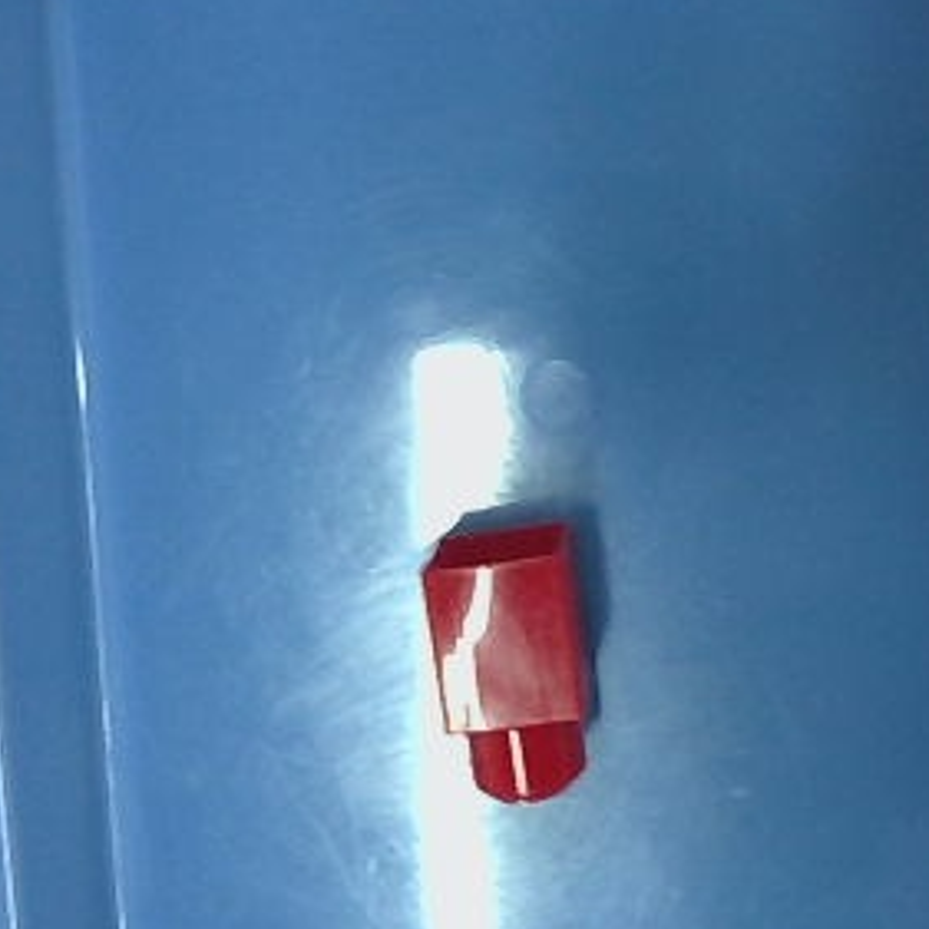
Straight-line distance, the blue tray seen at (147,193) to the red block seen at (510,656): 0.13 meters.
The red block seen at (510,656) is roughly 0.03 meters across.
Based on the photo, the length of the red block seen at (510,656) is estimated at 0.06 meters.
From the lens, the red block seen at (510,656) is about 0.32 meters away.
